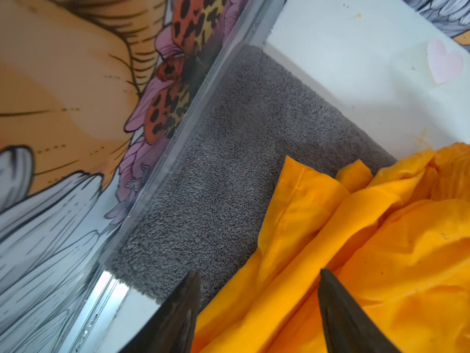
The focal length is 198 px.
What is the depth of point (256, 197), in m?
0.17
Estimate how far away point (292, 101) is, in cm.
16.6
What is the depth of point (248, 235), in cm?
16.4
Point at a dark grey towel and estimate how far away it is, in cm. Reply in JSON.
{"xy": [230, 168], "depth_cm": 16.3}
